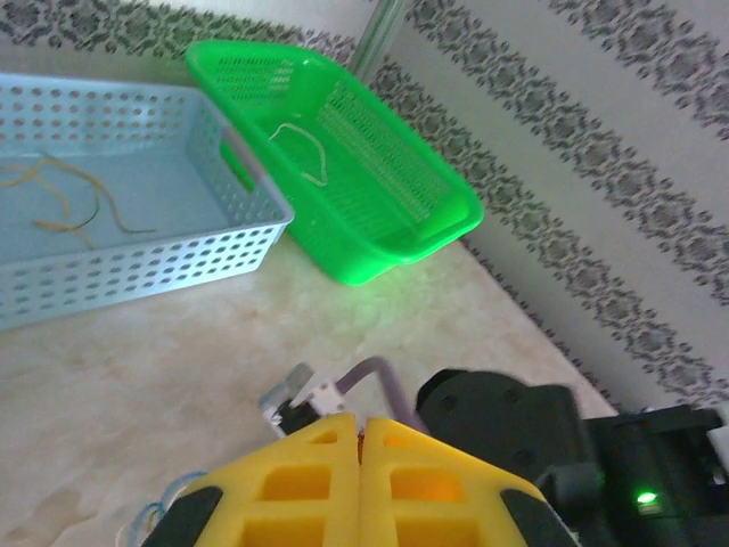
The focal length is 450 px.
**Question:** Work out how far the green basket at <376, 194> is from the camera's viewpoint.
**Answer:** Roughly 26.2 in.

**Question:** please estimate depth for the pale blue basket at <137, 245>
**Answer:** Roughly 13.0 in.

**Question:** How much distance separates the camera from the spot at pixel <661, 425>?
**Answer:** Roughly 8.7 in.

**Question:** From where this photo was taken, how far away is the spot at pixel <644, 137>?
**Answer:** Roughly 22.5 in.

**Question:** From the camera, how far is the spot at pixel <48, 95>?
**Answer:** Roughly 15.8 in.

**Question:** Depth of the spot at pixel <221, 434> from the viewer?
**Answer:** Roughly 13.8 in.

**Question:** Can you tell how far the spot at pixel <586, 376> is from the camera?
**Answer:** Roughly 27.5 in.

